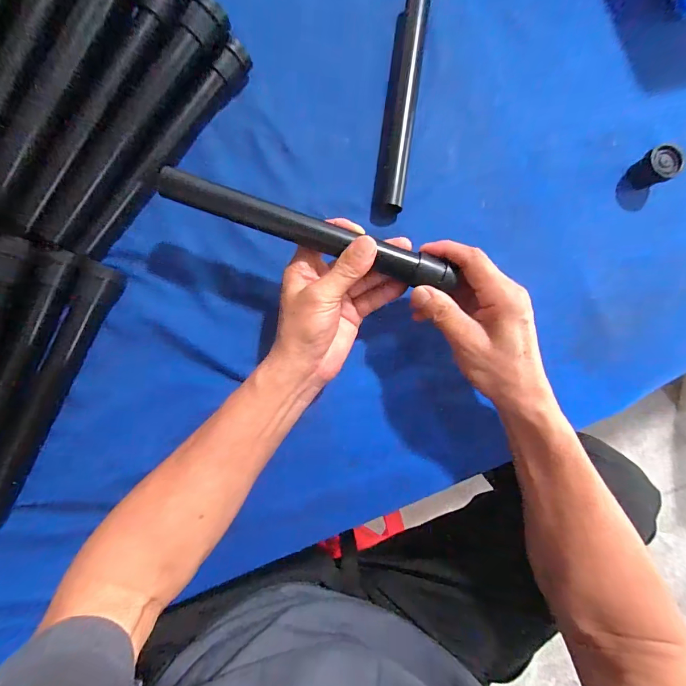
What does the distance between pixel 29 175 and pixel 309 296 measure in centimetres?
25.4

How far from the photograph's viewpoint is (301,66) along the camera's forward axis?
0.38 m

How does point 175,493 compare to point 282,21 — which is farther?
point 282,21

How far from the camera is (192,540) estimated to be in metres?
0.29

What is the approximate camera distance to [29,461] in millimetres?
330

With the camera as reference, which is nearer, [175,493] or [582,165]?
[175,493]

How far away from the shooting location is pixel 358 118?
0.37 meters

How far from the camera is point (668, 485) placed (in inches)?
43.60

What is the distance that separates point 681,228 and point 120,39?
0.56m

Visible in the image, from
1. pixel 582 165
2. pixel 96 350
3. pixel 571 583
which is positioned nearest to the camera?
pixel 571 583

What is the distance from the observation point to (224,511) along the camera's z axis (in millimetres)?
299

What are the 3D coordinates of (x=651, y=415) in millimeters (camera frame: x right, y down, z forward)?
(893, 208, 1092)

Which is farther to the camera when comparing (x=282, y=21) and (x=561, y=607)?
(x=282, y=21)

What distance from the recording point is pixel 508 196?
1.238 ft

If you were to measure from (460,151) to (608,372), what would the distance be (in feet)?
0.90

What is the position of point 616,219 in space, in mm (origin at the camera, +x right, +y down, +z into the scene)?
(283, -128, 386)

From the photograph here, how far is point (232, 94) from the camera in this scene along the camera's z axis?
0.35 m

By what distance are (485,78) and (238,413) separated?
0.40m

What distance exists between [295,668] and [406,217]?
1.265ft

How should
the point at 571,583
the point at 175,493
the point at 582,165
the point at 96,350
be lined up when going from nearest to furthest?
the point at 175,493 → the point at 571,583 → the point at 96,350 → the point at 582,165

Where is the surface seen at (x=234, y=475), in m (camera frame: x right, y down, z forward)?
(-0.088, 0.106, 0.295)

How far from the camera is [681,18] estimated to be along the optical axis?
15.59 inches

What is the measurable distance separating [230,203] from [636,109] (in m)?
0.43
